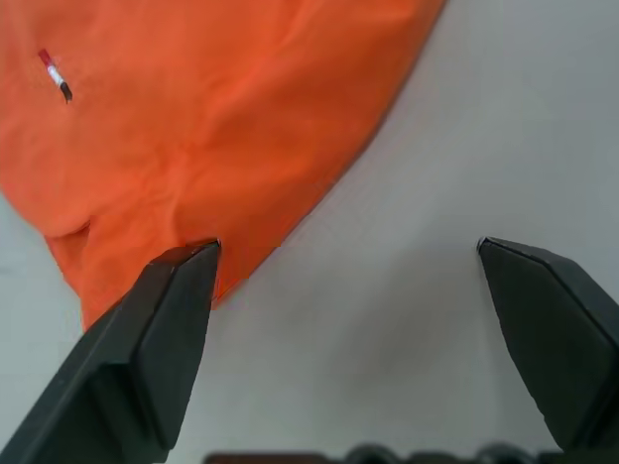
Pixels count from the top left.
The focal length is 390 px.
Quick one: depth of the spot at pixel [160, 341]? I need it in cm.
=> Roughly 6.6 centimeters.
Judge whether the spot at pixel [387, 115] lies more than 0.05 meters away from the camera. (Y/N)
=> Y
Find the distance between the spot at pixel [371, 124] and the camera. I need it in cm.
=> It's 10.0 centimeters away.
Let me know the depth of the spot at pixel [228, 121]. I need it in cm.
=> It's 10.1 centimeters away.
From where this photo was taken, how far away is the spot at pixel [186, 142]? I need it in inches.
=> Close to 4.4 inches.
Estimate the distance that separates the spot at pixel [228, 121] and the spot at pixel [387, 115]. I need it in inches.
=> Roughly 1.6 inches in a straight line.
